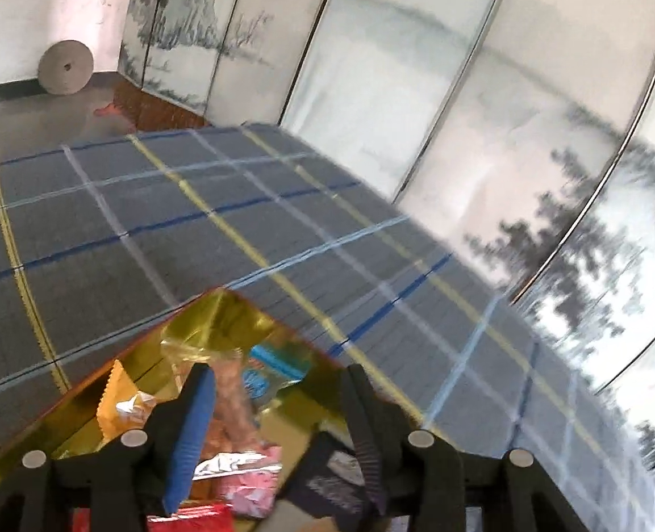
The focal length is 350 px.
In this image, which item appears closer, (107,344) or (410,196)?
(107,344)

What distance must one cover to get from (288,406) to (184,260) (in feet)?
0.53

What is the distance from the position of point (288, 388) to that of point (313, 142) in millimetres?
1046

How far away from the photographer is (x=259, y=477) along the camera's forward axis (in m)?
0.17

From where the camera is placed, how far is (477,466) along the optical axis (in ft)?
0.23

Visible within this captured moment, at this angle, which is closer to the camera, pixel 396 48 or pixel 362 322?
pixel 362 322

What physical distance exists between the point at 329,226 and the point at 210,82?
1282mm

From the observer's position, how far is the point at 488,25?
73.0 cm

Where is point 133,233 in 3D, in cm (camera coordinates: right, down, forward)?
(-18.4, -3.3, 29.6)

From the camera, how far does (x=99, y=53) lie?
2.00 metres

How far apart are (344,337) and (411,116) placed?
86.6 cm

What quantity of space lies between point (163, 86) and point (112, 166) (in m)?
1.47

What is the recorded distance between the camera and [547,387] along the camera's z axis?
402 mm

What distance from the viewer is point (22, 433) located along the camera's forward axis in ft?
0.33

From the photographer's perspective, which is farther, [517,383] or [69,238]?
[517,383]

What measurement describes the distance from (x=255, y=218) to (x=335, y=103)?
821mm

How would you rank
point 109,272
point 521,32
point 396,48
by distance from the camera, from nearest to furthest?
point 109,272
point 521,32
point 396,48

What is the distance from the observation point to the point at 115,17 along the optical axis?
6.156 feet

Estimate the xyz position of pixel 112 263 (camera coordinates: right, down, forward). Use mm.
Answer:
(-183, -3, 259)

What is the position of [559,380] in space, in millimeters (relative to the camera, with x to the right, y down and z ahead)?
(368, 168, 433)

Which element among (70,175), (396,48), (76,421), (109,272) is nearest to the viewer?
(76,421)

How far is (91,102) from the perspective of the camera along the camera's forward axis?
1916 mm

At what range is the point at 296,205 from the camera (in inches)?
18.16
